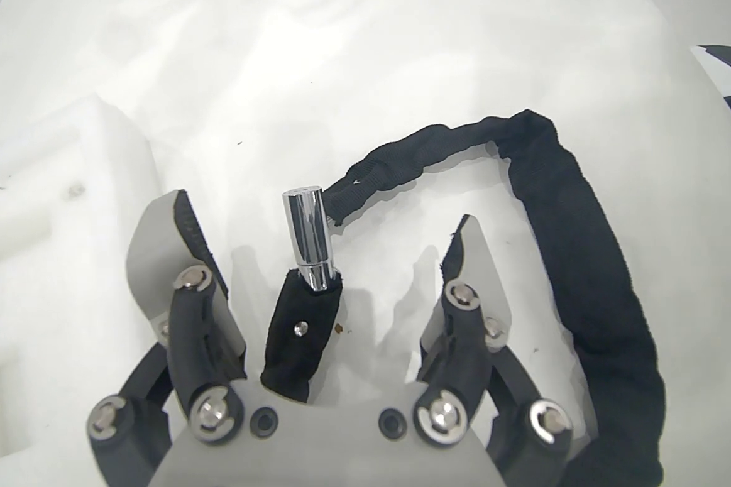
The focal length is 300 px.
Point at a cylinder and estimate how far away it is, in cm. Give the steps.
Pixel: (305, 212)
Endpoints: (300, 187), (320, 291)
Size in the image = √((320 - 300)² + (291 - 187)²) = 106 px
Real size ≈ 5.0 cm
Distance = focal length · real size / size in the image = 300 · 5.0 / 106 = 14.2 cm
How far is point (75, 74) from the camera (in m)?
0.241
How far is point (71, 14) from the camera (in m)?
0.269
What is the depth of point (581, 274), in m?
0.136
